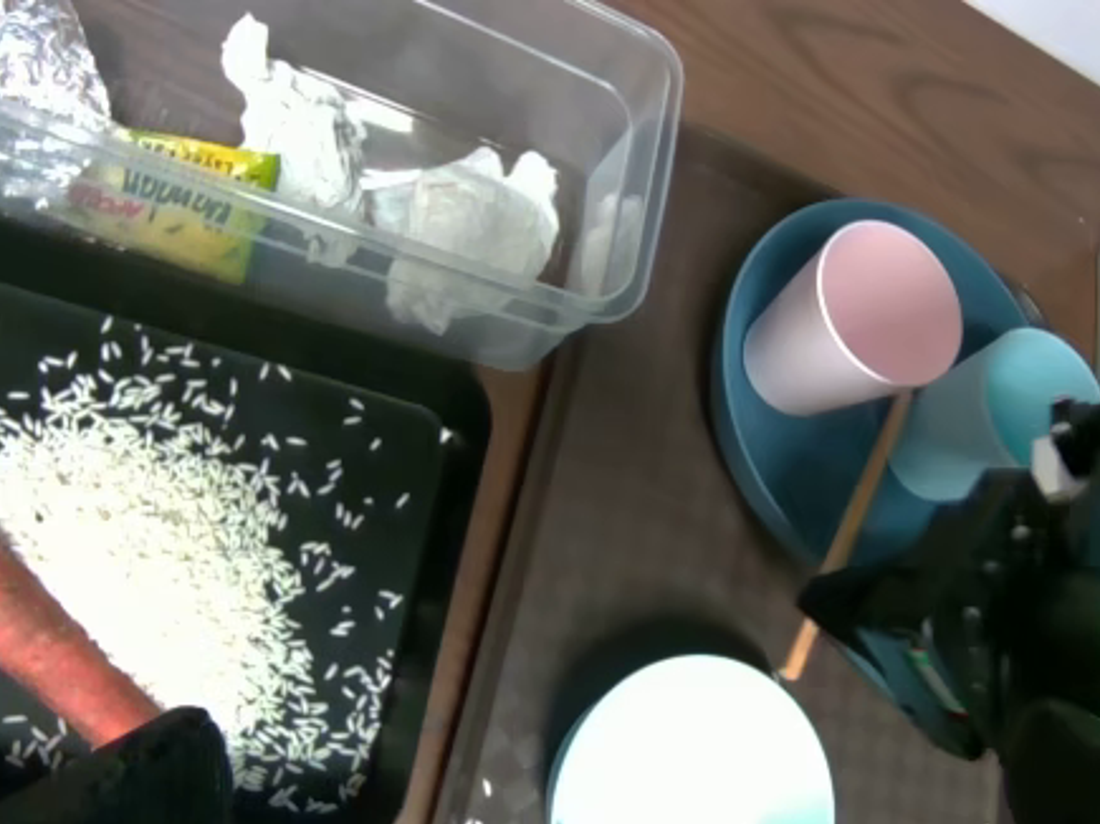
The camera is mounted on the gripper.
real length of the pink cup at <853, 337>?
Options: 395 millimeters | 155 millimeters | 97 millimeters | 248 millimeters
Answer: 97 millimeters
